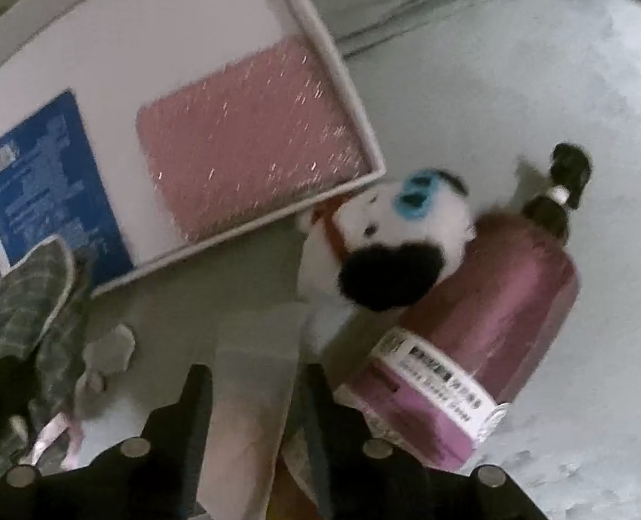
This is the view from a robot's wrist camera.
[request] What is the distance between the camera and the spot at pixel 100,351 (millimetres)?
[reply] Around 183 millimetres.
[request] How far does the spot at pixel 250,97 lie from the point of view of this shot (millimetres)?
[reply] The camera is 170 millimetres from the spot at pixel 250,97.
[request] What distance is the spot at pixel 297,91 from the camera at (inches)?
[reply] It's about 6.7 inches away.
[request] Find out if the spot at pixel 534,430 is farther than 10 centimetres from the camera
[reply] Yes.
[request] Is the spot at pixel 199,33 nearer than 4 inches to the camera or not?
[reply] No.
